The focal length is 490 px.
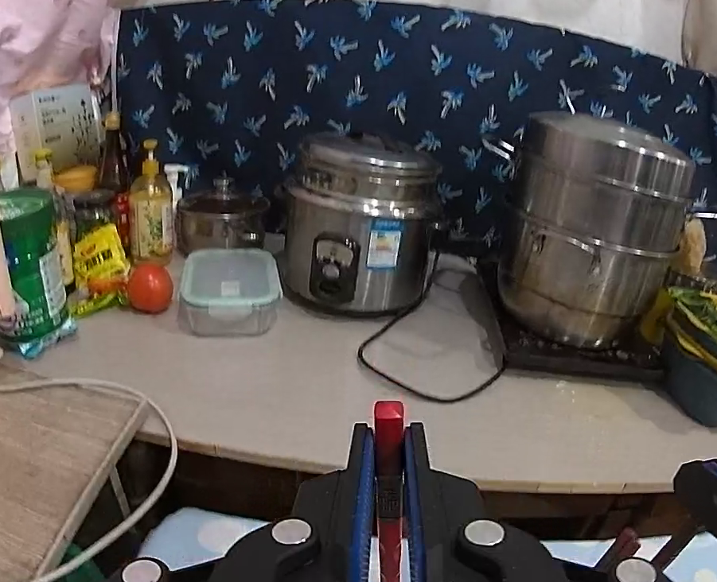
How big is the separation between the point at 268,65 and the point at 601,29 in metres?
0.727

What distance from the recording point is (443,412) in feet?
1.924

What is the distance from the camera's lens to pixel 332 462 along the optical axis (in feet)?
1.613

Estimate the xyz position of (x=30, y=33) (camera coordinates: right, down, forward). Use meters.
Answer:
(-0.575, -0.449, 0.621)

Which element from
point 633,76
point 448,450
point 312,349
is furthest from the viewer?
point 633,76

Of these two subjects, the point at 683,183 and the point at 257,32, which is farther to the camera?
the point at 257,32

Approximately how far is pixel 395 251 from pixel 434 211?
0.096 metres

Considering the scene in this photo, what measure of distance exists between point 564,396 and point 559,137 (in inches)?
14.18

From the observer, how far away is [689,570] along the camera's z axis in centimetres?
38.2

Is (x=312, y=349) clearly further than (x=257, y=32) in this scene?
No

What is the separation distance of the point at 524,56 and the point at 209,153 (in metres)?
0.676

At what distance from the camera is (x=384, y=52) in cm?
85.1

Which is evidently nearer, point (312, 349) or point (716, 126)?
point (312, 349)

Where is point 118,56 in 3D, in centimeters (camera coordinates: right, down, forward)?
(-53.0, -51.2, 89.0)

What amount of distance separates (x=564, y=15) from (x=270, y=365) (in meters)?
0.933

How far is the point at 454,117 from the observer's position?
0.895 meters

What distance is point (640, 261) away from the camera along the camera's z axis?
1.939 feet

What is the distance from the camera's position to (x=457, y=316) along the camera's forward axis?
0.826 metres

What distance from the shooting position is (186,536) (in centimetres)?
42.1

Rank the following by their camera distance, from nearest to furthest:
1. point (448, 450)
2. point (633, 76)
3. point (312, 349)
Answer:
point (448, 450)
point (312, 349)
point (633, 76)

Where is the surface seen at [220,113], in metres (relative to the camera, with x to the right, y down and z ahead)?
(-0.289, -0.370, 0.947)

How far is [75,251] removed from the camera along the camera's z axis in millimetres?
738

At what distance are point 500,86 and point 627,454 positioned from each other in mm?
690
